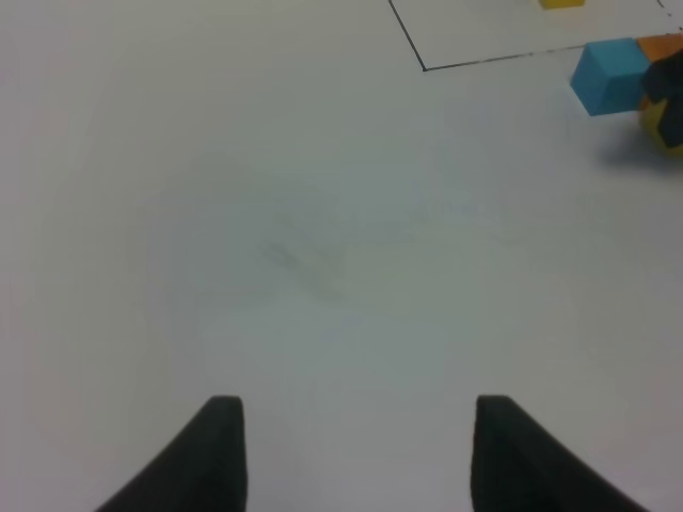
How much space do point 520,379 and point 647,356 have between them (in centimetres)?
8.0

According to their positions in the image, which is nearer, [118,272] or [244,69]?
[118,272]

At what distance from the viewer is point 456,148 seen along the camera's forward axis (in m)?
0.48

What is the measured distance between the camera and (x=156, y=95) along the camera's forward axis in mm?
508

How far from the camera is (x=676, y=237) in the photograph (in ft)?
1.45

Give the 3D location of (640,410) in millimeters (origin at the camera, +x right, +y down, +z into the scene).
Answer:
(171, 90, 373)

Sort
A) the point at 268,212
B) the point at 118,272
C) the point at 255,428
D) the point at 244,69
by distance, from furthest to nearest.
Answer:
the point at 244,69
the point at 268,212
the point at 118,272
the point at 255,428

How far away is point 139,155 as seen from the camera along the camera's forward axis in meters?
0.47

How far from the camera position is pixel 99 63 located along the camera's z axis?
527mm

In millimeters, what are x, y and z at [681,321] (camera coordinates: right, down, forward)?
(211, 43, 405)

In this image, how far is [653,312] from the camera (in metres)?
0.41

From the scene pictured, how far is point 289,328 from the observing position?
0.40 meters

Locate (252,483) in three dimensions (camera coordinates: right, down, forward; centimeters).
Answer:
(-4.6, 12.2, 34.5)

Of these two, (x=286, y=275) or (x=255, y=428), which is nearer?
(x=255, y=428)

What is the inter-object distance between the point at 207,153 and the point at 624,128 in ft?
1.03

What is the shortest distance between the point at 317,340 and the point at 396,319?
51 millimetres

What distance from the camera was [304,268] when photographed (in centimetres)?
42.2

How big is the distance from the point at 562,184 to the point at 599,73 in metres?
0.10

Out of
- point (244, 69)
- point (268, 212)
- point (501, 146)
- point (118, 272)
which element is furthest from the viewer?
point (244, 69)

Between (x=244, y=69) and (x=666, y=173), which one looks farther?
(x=244, y=69)

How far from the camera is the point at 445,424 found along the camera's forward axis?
0.36m

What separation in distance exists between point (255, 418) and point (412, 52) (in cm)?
33.2

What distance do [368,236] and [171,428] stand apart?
173 millimetres
